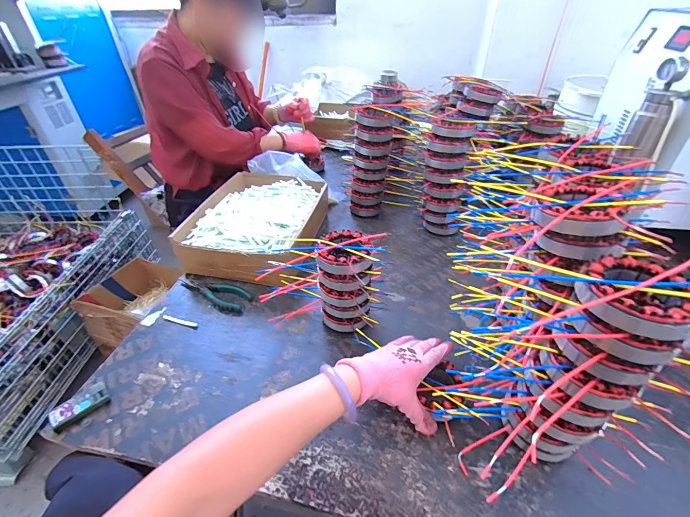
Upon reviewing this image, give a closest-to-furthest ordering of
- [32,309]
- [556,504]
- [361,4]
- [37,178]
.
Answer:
[556,504]
[32,309]
[37,178]
[361,4]

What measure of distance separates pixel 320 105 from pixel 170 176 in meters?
0.669

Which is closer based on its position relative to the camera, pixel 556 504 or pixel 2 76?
pixel 556 504

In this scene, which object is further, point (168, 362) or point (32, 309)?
point (32, 309)

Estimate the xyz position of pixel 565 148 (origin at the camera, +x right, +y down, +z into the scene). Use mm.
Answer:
(311, -156, 466)

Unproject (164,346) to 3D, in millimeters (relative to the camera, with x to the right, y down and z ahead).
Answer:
(-298, 145, 546)

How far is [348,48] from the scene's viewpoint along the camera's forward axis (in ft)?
5.868

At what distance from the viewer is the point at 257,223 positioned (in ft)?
2.197

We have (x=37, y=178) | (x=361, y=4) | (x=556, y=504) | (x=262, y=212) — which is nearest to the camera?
(x=556, y=504)

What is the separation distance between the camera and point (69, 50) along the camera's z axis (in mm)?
1425

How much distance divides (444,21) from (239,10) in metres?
1.252

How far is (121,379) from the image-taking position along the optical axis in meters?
0.500

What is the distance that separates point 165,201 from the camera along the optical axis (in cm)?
111.2

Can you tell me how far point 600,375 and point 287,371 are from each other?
392mm

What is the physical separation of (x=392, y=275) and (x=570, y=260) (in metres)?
0.365

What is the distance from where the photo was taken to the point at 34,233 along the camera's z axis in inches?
49.43

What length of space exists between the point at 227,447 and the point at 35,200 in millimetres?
1474

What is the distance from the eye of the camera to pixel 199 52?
86.4 centimetres

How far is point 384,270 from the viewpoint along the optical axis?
70.4cm

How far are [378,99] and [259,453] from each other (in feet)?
2.877

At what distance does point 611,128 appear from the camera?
0.835 metres

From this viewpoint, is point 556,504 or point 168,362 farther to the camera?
point 168,362

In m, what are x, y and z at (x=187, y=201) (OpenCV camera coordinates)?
(-0.514, -0.187, 1.078)
